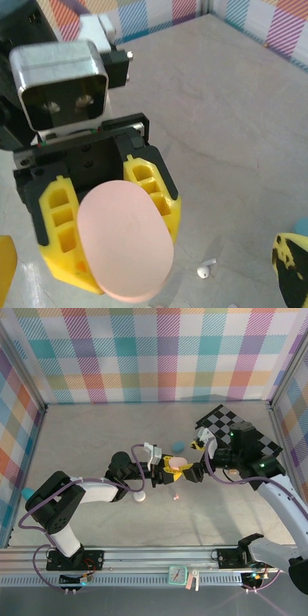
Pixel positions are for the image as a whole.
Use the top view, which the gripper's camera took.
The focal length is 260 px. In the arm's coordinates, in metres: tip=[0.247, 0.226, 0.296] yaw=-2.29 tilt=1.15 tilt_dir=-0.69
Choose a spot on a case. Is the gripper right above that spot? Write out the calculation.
Case: pixel (126, 239)
Where the gripper would land: (147, 268)
Offset right in the image ≈ -0.009 m
Offset up in the image ≈ 0.013 m
Image right, in the arm's axes = (cos(yaw), sin(yaw)) = (cos(-2.29), sin(-2.29)) = (-0.659, -0.752)
Image up, in the arm's axes = (-sin(yaw), cos(yaw)) = (0.752, -0.659)
Move = offset right × image right + offset up × image up = -0.009 × (-0.659, -0.752) + 0.013 × (0.752, -0.659) = (0.016, -0.002) m
Goal = tip + move = (0.247, 0.226) + (0.016, -0.002) = (0.263, 0.224) m
Length of the move = √(0.016² + (-0.002)²) = 0.016 m
Lined up (within 0.02 m)? 0.016 < 0.02, so yes
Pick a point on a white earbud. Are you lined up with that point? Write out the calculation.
White earbud: pixel (204, 271)
Where the gripper would land: (147, 268)
Offset right in the image ≈ 0.064 m
Offset up in the image ≈ 0.062 m
Image right, in the arm's axes = (cos(yaw), sin(yaw)) = (cos(-2.29), sin(-2.29)) = (-0.659, -0.752)
Image up, in the arm's axes = (-sin(yaw), cos(yaw)) = (0.752, -0.659)
Move = offset right × image right + offset up × image up = 0.064 × (-0.659, -0.752) + 0.062 × (0.752, -0.659) = (0.004, -0.089) m
Goal = tip + move = (0.247, 0.226) + (0.004, -0.089) = (0.251, 0.137) m
Length of the move = √(0.004² + (-0.089)²) = 0.089 m
Lined up (within 0.02 m)? 0.089 ≥ 0.02, so no
